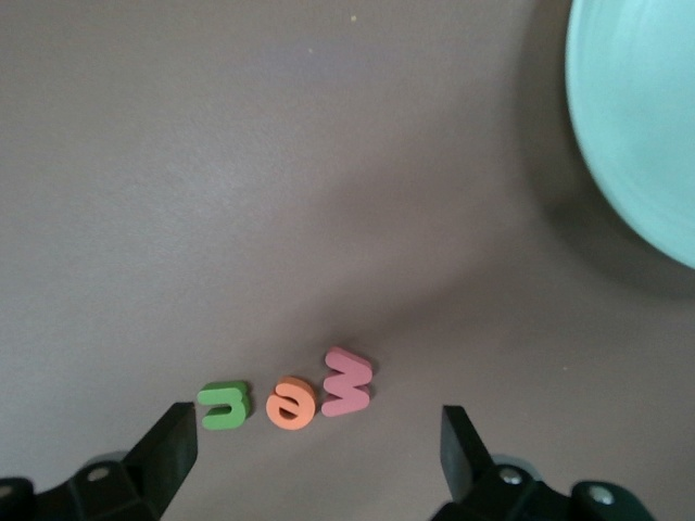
**Tell me the distance from the viewpoint to the point at 262,54. [centimetres]**
Approximately 19 cm.

**Let me know whether the point at 484,116 is farther from the camera than 36 cm. (yes/no)**
No.

**The point at 437,53 is how far from the camera, in centimetres?**
Approximately 19 cm.

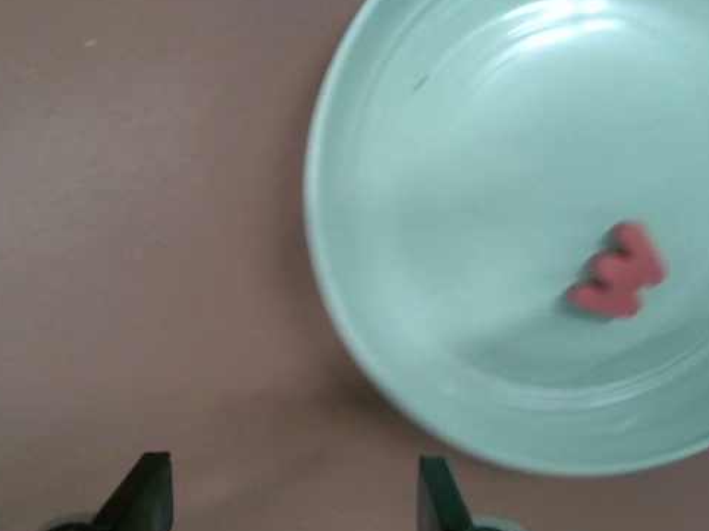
**Tell me the distance from the viewpoint to the point at 623,91. [centimetres]**
Approximately 20 cm.

**Let me know whether the point at 33,68 is farther from the camera than 8.2 cm. (yes/no)**
Yes.

**The point at 574,30 is how far from the camera, in centimetres?**
Approximately 20 cm.

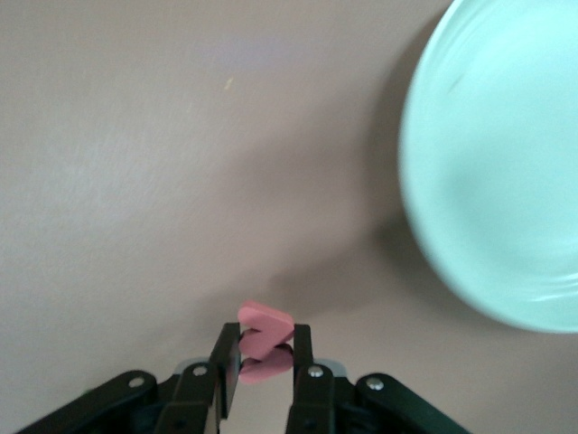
**Tell me the distance from the viewpoint to the point at 519,85. [centimetres]**
Approximately 18 cm.

**Let me know whether the point at 442,176 is farther from the camera than 7.7 cm. (yes/no)**
Yes.

**The point at 124,246 is how far from the camera, in centimetres?**
Approximately 19 cm.

